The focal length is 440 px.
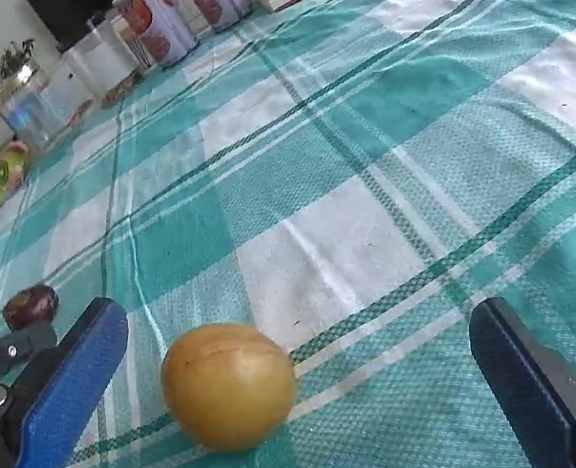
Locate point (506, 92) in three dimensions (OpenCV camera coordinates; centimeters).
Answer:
(11.8, -7.3, 20.8)

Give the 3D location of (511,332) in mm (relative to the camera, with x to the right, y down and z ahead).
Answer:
(50, 23, 89)

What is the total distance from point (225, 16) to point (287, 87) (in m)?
0.26

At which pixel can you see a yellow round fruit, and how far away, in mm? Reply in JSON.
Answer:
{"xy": [229, 386], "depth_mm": 139}

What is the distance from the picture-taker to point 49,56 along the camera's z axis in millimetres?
2552

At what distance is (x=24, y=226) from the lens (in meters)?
0.44

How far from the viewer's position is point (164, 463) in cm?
16.9

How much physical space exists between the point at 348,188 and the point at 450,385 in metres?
0.12

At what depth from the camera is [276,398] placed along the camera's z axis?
14.4 cm

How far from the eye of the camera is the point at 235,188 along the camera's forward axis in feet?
0.91

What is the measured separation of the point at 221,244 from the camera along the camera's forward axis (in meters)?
0.25

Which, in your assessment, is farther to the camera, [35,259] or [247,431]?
[35,259]

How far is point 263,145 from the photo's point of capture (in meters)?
0.29

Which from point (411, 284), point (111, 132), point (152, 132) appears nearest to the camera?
point (411, 284)

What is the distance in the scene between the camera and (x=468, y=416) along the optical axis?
12.7 cm

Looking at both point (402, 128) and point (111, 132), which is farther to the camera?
point (111, 132)

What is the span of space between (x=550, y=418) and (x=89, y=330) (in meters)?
0.10

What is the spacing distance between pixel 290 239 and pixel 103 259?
157 millimetres
